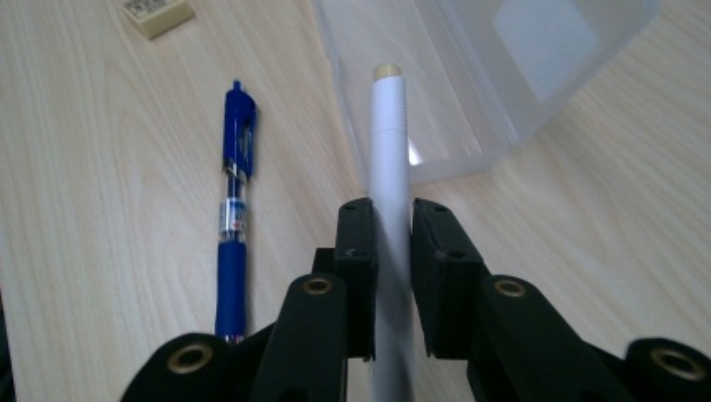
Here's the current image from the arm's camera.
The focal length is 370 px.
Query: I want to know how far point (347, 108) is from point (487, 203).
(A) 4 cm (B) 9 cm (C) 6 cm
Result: (B) 9 cm
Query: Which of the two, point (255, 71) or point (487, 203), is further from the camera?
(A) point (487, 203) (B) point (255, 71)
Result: (B) point (255, 71)
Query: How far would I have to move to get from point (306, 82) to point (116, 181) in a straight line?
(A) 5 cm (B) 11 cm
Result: (B) 11 cm
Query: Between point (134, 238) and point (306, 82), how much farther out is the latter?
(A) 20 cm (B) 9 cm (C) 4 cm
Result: (C) 4 cm
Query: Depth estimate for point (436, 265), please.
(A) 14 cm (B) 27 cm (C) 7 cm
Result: (C) 7 cm
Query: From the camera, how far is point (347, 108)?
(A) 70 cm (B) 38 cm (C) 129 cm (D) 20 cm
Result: (D) 20 cm
